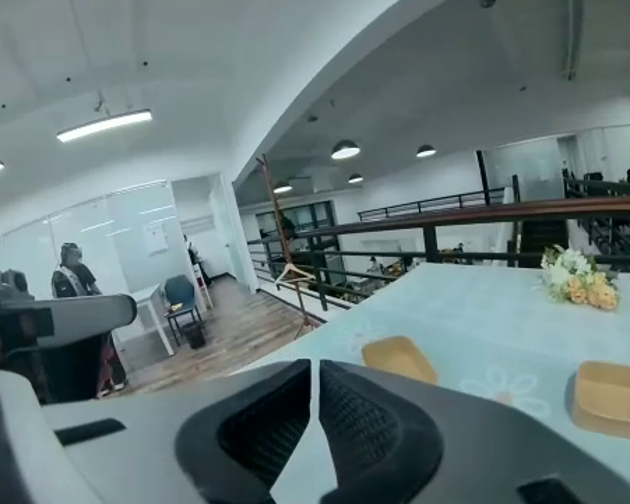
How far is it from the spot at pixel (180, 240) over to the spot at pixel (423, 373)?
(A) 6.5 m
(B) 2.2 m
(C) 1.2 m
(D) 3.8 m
D
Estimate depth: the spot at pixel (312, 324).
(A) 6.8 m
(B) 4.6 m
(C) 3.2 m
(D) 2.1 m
D
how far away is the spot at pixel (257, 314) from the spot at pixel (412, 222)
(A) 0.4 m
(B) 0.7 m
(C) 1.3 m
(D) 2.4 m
D
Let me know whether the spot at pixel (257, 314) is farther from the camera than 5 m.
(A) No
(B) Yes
A
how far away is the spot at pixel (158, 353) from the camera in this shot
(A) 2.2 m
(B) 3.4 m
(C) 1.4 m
A
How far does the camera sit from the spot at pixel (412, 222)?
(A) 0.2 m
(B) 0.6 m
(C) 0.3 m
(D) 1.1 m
D
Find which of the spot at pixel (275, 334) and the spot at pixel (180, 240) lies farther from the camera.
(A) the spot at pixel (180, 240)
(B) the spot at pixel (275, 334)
A
